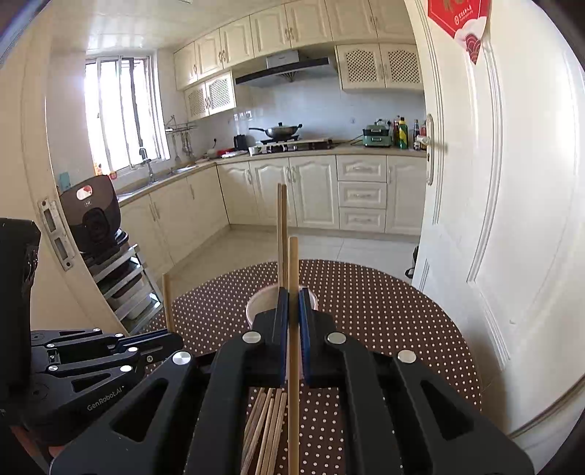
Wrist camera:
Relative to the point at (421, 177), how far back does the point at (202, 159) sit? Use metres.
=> approx. 0.94 meters
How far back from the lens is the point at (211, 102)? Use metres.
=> approx. 2.01 meters
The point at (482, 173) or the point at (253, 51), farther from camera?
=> the point at (253, 51)
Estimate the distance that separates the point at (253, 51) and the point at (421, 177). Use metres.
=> approx. 1.81 meters
